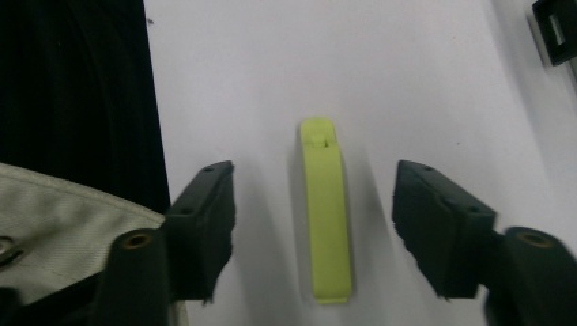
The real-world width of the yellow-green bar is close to 13 millimetres.
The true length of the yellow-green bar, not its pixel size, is 67 millimetres.
